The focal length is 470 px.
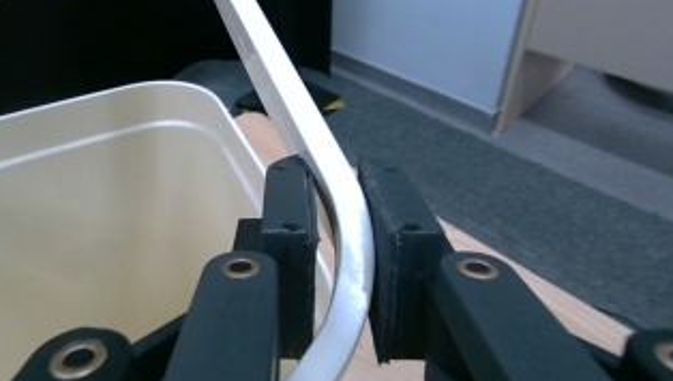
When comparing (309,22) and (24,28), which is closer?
(24,28)

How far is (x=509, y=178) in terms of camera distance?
1.49m

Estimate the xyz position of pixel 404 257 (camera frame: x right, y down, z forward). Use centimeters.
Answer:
(1.1, 1.1, 7.9)

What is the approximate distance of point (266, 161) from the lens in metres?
0.63

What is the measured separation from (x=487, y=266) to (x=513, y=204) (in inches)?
55.97

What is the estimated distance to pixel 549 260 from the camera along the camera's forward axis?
1264 mm

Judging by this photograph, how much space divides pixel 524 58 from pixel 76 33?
4.463 feet

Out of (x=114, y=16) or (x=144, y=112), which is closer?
(x=144, y=112)

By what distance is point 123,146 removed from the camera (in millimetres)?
217

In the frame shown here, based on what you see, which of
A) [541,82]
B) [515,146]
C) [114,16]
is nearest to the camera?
[114,16]

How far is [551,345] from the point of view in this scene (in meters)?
0.06

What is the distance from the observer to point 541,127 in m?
1.67

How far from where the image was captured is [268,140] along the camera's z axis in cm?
67.0

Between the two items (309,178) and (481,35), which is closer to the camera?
(309,178)

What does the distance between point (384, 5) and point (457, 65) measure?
0.34 m

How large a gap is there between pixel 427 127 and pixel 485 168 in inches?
10.49

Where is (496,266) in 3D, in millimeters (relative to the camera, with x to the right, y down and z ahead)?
(24, 12, 74)

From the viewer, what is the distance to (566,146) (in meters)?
1.59

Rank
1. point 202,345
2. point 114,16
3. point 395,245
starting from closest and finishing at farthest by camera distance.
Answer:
point 202,345, point 395,245, point 114,16

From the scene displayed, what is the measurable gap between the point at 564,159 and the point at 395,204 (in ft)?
5.33

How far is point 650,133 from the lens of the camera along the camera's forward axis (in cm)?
162.6

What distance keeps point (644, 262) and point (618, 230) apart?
0.355ft

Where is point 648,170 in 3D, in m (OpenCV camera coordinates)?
(0.945, -0.065, 1.503)
